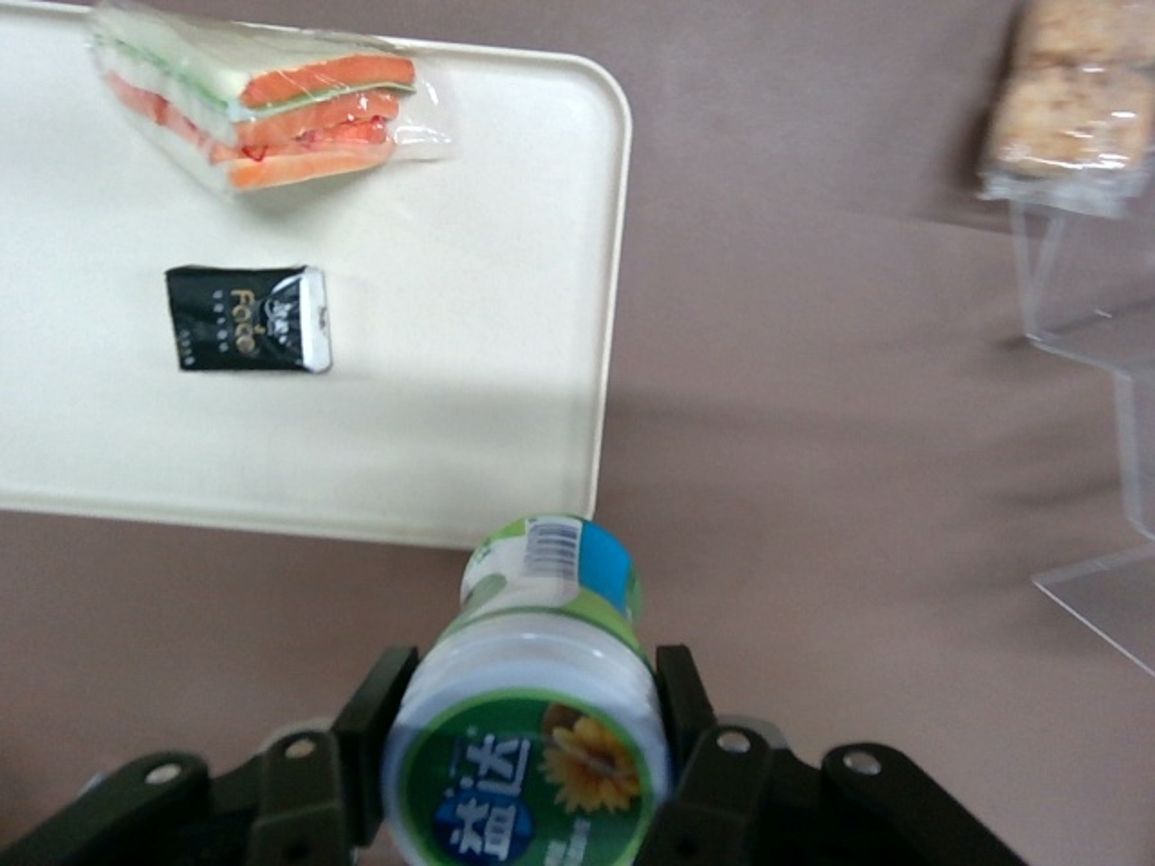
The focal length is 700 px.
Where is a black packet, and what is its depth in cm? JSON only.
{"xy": [239, 320], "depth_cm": 35.2}
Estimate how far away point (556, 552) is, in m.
0.176
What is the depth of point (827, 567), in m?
0.423
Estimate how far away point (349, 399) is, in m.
0.395
